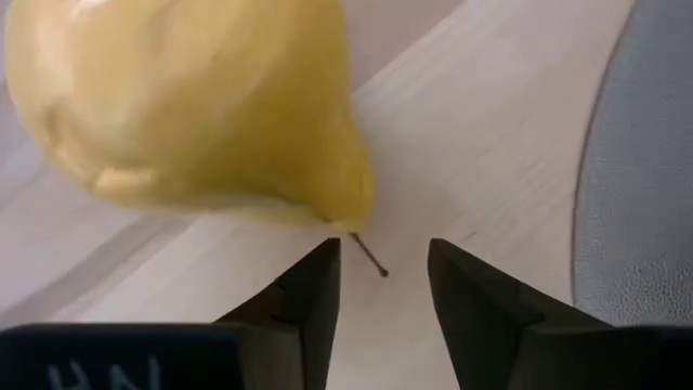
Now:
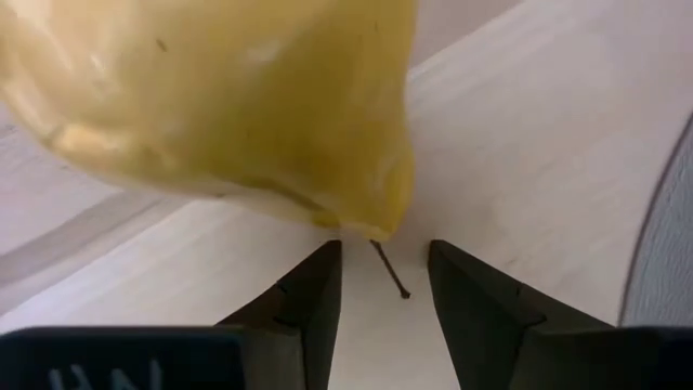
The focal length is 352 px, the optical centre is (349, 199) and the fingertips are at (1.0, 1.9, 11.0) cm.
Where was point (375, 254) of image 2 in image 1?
[354, 243]
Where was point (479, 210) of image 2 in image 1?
[437, 195]
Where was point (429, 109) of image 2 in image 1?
[382, 117]
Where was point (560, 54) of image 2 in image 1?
[482, 56]
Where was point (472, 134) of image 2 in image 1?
[421, 133]
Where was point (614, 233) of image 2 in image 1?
[552, 200]
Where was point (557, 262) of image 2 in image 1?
[509, 232]
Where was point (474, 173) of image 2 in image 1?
[428, 165]
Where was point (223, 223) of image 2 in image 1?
[225, 237]
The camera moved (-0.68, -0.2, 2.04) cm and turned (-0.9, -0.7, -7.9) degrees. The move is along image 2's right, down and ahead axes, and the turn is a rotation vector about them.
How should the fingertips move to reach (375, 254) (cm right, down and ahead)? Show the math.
In image 1: (354, 243)
Lens distortion: small
Corrected for the turn = (354, 243) rotated by (0.9, 0.7, 7.9) degrees = (353, 238)
Disparity in x = 353 - 375 = -22 px
Pixels from centre = 353 - 349 = 4 px
Depth = (focal length * move right - pixels from centre * move ahead) / disparity = (352 * (-0.68) - 4 * 2.04) / (-22) = (-239.36 - 8.16) / (-22) = -247.52 / (-22) = 11.3 cm
Right of the camera = (x - centre x) * depth / focal length = (375 - 349) * 11.3 / 352 = 0.8 cm
Down from the camera = (y - centre y) * depth / focal length = (254 - 199) * 11.3 / 352 = 1.8 cm
Offset = (right, down, depth) - fingertips = (0.8, 1.8, 11.3) - (1.0, 1.9, 11.0) = (-0.2, -0.1, 0.3) cm
Between the fingers? yes
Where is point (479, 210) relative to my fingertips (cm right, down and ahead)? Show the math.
In image 1: (437, 195)
Lens distortion: small
Corrected for the turn = (437, 195) rotated by (0.9, 0.7, 7.9) degrees = (442, 202)
Disparity in x = 442 - 479 = -37 px
Pixels from centre = 442 - 349 = 93 px
Depth = (focal length * move right - pixels from centre * move ahead) / disparity = (352 * (-0.68) - 93 * 2.04) / (-37) = (-239.36 - 189.72) / (-37) = -429.08 / (-37) = 11.6 cm
Right of the camera = (x - centre x) * depth / focal length = (479 - 349) * 11.6 / 352 = 4.3 cm
Down from the camera = (y - centre y) * depth / focal length = (210 - 199) * 11.6 / 352 = 0.4 cm
Offset = (right, down, depth) - fingertips = (4.3, 0.4, 11.6) - (1.0, 1.9, 11.0) = (3.3, -1.5, 0.6) cm
Between the fingers? maybe
